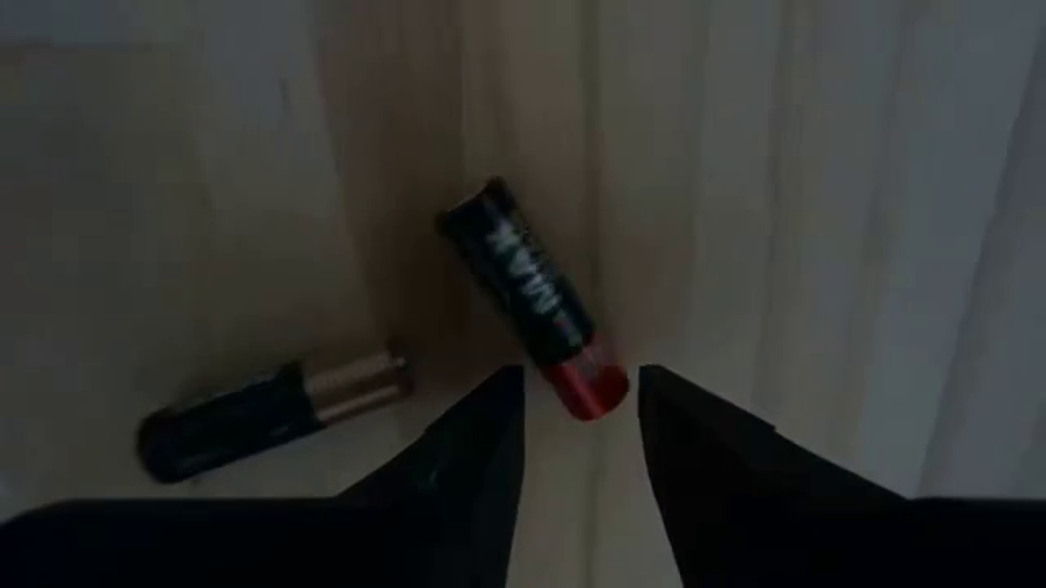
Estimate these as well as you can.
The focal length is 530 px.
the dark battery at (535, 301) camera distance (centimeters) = 9.5
